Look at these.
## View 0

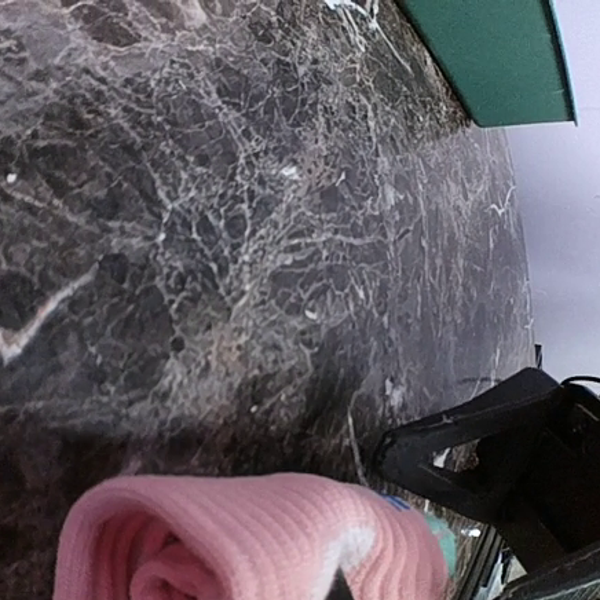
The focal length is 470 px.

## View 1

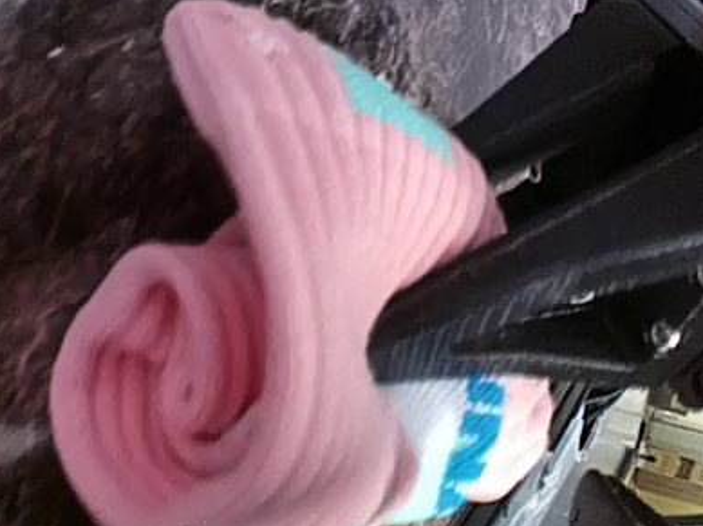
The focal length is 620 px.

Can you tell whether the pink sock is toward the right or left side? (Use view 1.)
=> left
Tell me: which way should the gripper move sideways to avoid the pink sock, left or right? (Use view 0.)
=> right
